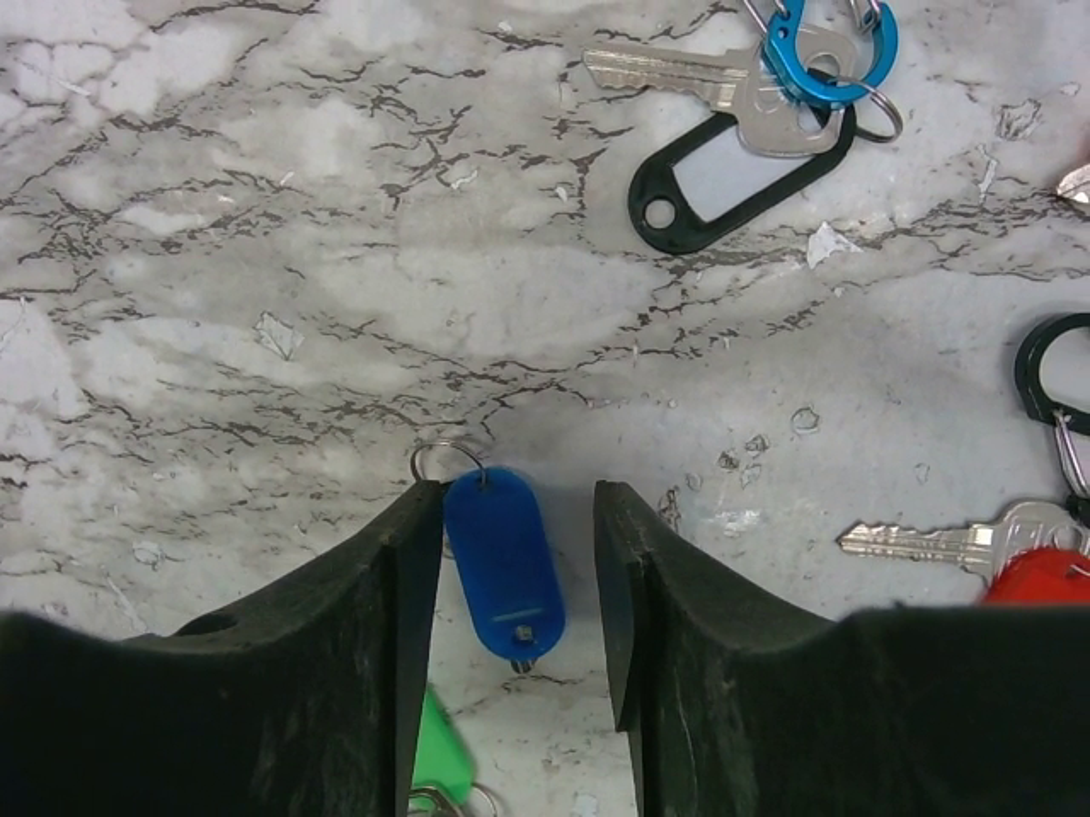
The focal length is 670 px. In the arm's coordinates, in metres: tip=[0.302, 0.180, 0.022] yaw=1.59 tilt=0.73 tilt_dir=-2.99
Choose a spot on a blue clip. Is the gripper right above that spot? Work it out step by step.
Blue clip: pixel (808, 89)
Spot straight below the gripper: (518, 492)
Offset right in the picture ≈ 0.057 m
Offset up in the picture ≈ 0.082 m
Picture right, in the arm's axes = (cos(yaw), sin(yaw)) = (cos(1.59), sin(1.59)) = (-0.019, 1.000)
Picture up, in the arm's axes = (-sin(yaw), cos(yaw)) = (-1.000, -0.019)
Move = offset right × picture right + offset up × picture up = 0.057 × (-0.019, 1.000) + 0.082 × (-1.000, -0.019) = (-0.083, 0.055) m
New position = tip + move = (0.302, 0.180) + (-0.083, 0.055) = (0.219, 0.235) m
Length of the move = √((-0.083)² + 0.055²) = 0.100 m
Lined up (within 0.02 m)? 0.100 ≥ 0.02, so no
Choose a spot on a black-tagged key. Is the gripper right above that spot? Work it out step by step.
Black-tagged key: pixel (687, 234)
Spot straight below the gripper: (518, 492)
Offset right in the picture ≈ 0.035 m
Offset up in the picture ≈ 0.055 m
Picture right, in the arm's axes = (cos(yaw), sin(yaw)) = (cos(1.59), sin(1.59)) = (-0.019, 1.000)
Picture up, in the arm's axes = (-sin(yaw), cos(yaw)) = (-1.000, -0.019)
Move = offset right × picture right + offset up × picture up = 0.035 × (-0.019, 1.000) + 0.055 × (-1.000, -0.019) = (-0.056, 0.034) m
New position = tip + move = (0.302, 0.180) + (-0.056, 0.034) = (0.246, 0.214) m
Length of the move = √((-0.056)² + 0.034²) = 0.066 m
Lined up (within 0.02 m)? 0.066 ≥ 0.02, so no
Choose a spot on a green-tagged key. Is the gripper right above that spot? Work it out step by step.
Green-tagged key: pixel (445, 766)
Spot straight below the gripper: (518, 492)
Offset right in the picture ≈ -0.021 m
Offset up in the picture ≈ -0.076 m
Picture right, in the arm's axes = (cos(yaw), sin(yaw)) = (cos(1.59), sin(1.59)) = (-0.019, 1.000)
Picture up, in the arm's axes = (-sin(yaw), cos(yaw)) = (-1.000, -0.019)
Move = offset right × picture right + offset up × picture up = -0.021 × (-0.019, 1.000) + (-0.076) × (-1.000, -0.019) = (0.076, -0.020) m
New position = tip + move = (0.302, 0.180) + (0.076, -0.020) = (0.378, 0.160) m
Length of the move = √(0.076² + (-0.020)²) = 0.079 m
Lined up (within 0.02 m)? 0.079 ≥ 0.02, so no
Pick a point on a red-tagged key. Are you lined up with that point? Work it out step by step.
Red-tagged key: pixel (1043, 574)
Spot straight below the gripper: (518, 492)
Offset right in the picture ≈ 0.116 m
Offset up in the picture ≈ -0.018 m
Picture right, in the arm's axes = (cos(yaw), sin(yaw)) = (cos(1.59), sin(1.59)) = (-0.019, 1.000)
Picture up, in the arm's axes = (-sin(yaw), cos(yaw)) = (-1.000, -0.019)
Move = offset right × picture right + offset up × picture up = 0.116 × (-0.019, 1.000) + (-0.018) × (-1.000, -0.019) = (0.016, 0.116) m
New position = tip + move = (0.302, 0.180) + (0.016, 0.116) = (0.318, 0.296) m
Length of the move = √(0.016² + 0.116²) = 0.117 m
Lined up (within 0.02 m)? 0.117 ≥ 0.02, so no
